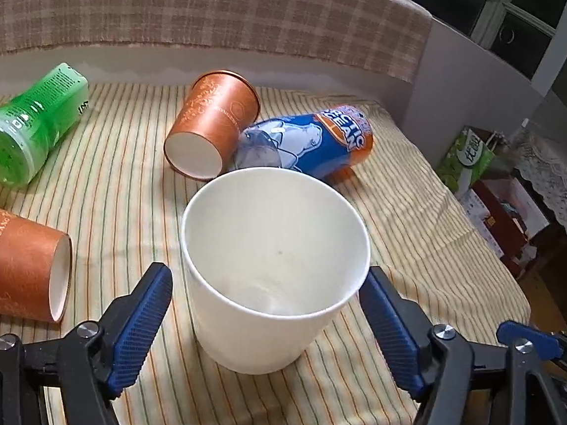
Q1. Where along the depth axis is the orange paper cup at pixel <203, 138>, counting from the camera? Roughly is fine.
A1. 225 mm

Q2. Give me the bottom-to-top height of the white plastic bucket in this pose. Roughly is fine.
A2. 92 mm

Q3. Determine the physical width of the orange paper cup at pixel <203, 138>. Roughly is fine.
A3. 54 mm

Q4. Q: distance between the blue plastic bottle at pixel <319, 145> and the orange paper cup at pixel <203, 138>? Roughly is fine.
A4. 92 mm

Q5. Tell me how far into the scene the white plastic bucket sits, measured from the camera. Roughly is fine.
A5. 167 mm

